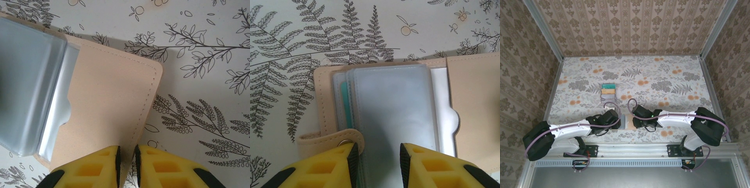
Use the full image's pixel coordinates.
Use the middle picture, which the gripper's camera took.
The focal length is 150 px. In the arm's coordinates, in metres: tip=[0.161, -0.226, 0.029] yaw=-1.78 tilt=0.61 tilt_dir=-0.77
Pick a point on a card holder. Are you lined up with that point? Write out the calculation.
Card holder: at (475, 102)
Spot straight below the gripper: (375, 146)
Offset right in the image: about 0.090 m
Offset up in the image: about 0.027 m
Image right, in the arm's axes = (cos(yaw), sin(yaw)) = (cos(-1.78), sin(-1.78)) = (-0.208, -0.978)
Image up, in the arm's axes = (-sin(yaw), cos(yaw)) = (0.978, -0.208)
Move = offset right * image right + offset up * image up = 0.090 * (-0.208, -0.978) + 0.027 * (0.978, -0.208) = (0.008, -0.094) m
Goal = tip + move = (0.161, -0.226) + (0.008, -0.094) = (0.169, -0.320) m
Distance to move = sqrt(0.008^2 + (-0.094)^2) = 0.094 m
Lined up (within 0.02 m)? 0.094 >= 0.02, so no
